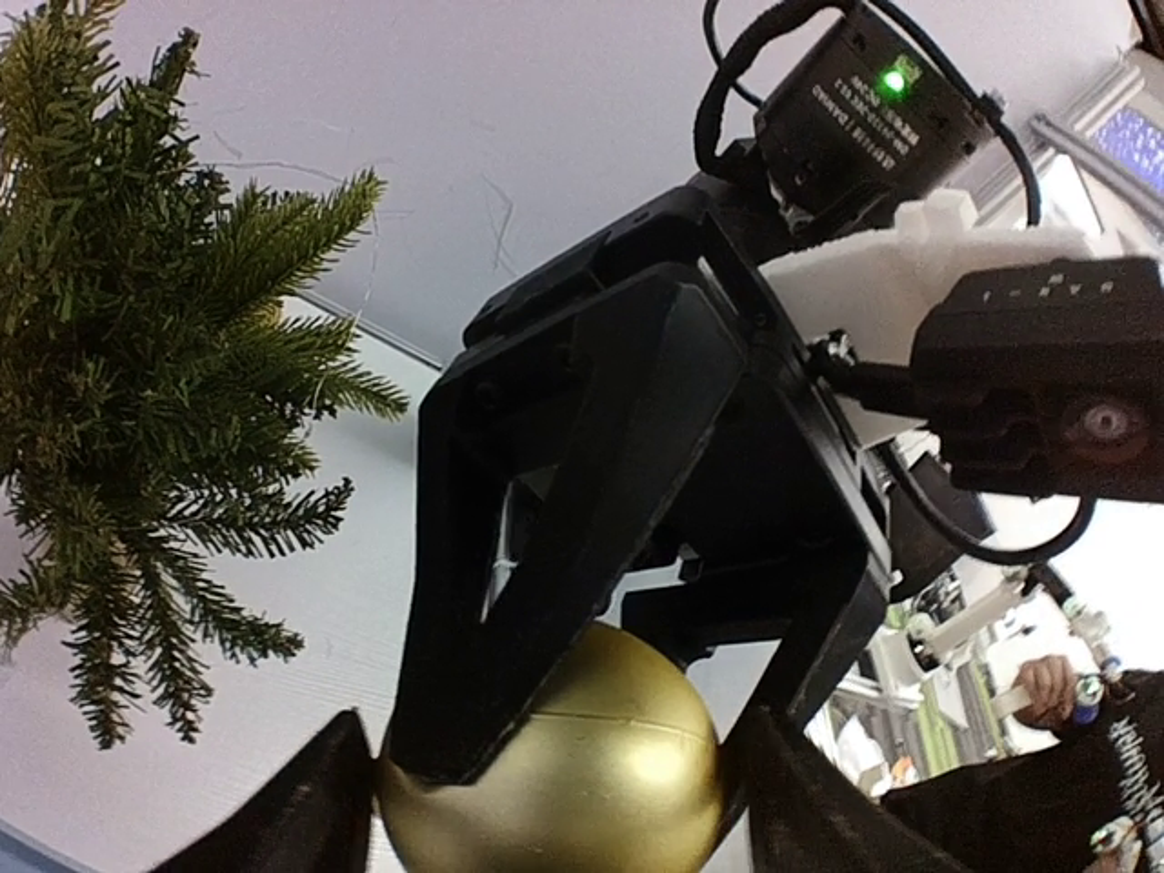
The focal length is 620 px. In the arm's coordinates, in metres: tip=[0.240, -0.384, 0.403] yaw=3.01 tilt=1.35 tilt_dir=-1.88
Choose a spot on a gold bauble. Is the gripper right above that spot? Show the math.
Gold bauble: at (546, 773)
Spot straight below the gripper: (562, 745)
Offset right in the image: about -0.015 m
Offset up in the image: about -0.011 m
Image right, in the arm's axes = (cos(yaw), sin(yaw)) = (cos(3.01), sin(3.01)) = (-0.991, 0.131)
Image up, in the arm's axes = (-sin(yaw), cos(yaw)) = (-0.131, -0.991)
Move = offset right * image right + offset up * image up = -0.015 * (-0.991, 0.131) + (-0.011) * (-0.131, -0.991) = (0.016, 0.009) m
Goal = tip + move = (0.240, -0.384) + (0.016, 0.009) = (0.256, -0.375) m
Distance to move = sqrt(0.016^2 + 0.009^2) = 0.018 m
Lined up (within 0.02 m)? 0.018 < 0.02, so yes
